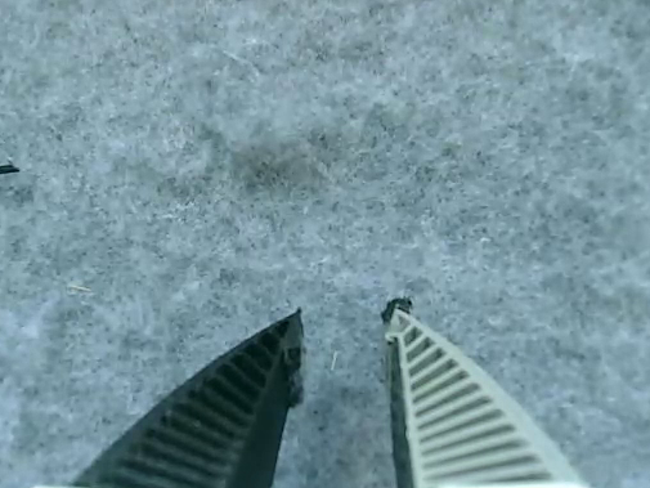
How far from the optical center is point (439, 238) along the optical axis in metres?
0.132

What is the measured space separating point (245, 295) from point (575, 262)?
7.5 cm

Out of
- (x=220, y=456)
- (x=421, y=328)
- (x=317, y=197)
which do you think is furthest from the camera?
(x=317, y=197)

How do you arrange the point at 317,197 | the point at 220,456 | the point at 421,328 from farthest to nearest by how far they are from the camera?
1. the point at 317,197
2. the point at 421,328
3. the point at 220,456

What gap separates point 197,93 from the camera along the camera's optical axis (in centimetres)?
14.3

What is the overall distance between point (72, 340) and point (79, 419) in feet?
0.064

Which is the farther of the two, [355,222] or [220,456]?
[355,222]

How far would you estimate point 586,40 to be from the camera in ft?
0.420

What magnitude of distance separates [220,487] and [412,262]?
0.068 meters

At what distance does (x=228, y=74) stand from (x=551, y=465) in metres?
0.110

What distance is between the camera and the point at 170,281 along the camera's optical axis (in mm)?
143

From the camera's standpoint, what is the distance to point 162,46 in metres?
0.146

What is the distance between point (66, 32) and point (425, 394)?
0.128 metres

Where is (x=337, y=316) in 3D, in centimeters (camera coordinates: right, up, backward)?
(0.3, -1.7, -13.5)

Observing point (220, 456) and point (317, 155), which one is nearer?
point (220, 456)

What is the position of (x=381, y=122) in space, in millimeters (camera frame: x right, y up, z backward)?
(13, 28, -135)

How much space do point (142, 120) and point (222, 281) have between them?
46 mm

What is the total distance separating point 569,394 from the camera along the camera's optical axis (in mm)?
125

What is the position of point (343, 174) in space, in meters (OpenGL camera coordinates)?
(0.004, 0.016, -0.136)

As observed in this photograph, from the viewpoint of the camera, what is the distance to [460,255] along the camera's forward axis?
0.131 m

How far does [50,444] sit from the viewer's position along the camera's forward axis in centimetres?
14.7

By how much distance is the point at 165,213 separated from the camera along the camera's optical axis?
5.66 inches

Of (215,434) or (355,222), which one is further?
(355,222)
